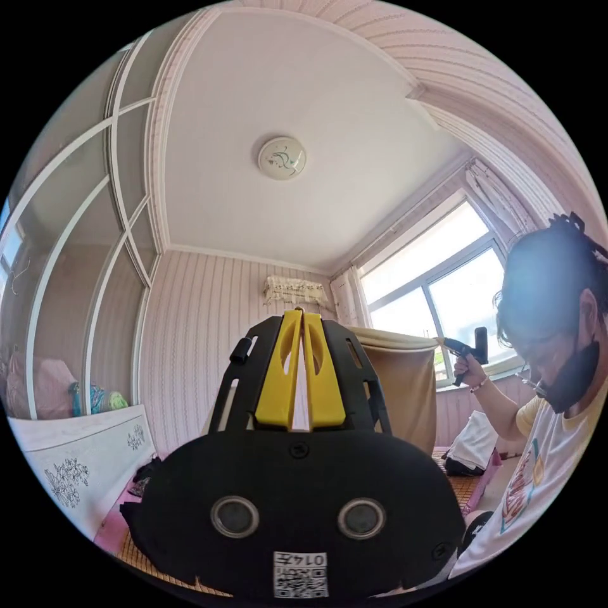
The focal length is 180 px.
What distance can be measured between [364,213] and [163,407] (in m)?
3.443

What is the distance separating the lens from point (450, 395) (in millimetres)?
1452

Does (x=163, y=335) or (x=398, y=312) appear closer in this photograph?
(x=163, y=335)

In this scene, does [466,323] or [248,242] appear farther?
[248,242]

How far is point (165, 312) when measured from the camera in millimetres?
1813

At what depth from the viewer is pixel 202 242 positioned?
220.6 cm

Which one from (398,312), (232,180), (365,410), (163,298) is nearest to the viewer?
(365,410)

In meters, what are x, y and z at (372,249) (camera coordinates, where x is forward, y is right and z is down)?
(2.653, 1.051, -0.975)

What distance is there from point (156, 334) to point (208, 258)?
4.302 ft

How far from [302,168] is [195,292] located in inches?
77.54

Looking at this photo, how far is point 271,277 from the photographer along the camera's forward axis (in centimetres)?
249.4

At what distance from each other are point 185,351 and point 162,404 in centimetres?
68.3

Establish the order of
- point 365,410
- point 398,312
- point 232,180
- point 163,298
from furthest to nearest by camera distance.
1. point 398,312
2. point 163,298
3. point 232,180
4. point 365,410

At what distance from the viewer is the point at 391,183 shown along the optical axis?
173.1 centimetres

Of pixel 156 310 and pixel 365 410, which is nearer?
pixel 365 410

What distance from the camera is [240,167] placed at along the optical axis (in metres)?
1.413

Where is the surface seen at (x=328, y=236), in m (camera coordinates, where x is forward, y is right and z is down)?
(2.491, 0.323, -1.084)

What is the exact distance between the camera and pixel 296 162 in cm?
142.5

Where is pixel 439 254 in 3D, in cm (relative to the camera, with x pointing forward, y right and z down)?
(194.3, 180.2, -75.3)

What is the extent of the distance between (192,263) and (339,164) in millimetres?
2294

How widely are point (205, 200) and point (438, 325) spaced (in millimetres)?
3109

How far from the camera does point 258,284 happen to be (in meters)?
2.549

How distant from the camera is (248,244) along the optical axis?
2411 mm
